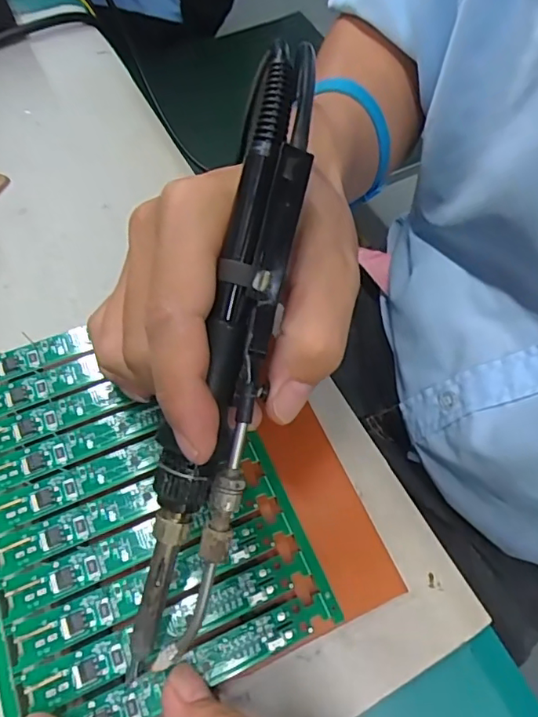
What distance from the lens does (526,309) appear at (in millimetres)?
323

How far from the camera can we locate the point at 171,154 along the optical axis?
341mm

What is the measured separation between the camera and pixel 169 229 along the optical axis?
17.4cm

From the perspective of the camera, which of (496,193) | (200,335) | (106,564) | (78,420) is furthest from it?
(496,193)

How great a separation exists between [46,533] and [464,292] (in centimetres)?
28.4

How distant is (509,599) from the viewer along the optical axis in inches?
15.70

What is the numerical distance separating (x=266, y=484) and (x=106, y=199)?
19.7cm

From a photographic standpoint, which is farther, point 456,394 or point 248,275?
point 456,394

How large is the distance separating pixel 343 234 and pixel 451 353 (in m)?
0.19

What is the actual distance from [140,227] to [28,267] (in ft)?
0.43

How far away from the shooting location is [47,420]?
237 millimetres

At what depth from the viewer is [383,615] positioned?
0.696 feet

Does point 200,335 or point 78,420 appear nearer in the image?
point 200,335

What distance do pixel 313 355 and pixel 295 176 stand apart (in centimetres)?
5.9

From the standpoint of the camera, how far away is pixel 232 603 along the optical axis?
0.20 metres

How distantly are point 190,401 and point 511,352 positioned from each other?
0.784 ft

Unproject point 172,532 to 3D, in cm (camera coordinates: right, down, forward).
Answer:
(-3.3, 5.9, 18.2)

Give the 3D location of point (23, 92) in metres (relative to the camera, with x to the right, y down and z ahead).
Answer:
(-0.162, -0.175, 0.353)

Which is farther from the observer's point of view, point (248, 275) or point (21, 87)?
point (21, 87)

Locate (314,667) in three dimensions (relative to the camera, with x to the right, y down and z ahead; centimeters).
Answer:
(1.7, 11.8, 20.5)

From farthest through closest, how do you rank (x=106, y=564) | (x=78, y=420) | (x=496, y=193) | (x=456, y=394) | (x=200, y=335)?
1. (x=456, y=394)
2. (x=496, y=193)
3. (x=78, y=420)
4. (x=106, y=564)
5. (x=200, y=335)

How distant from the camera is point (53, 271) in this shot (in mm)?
294

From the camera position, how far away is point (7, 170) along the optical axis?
1.065 ft
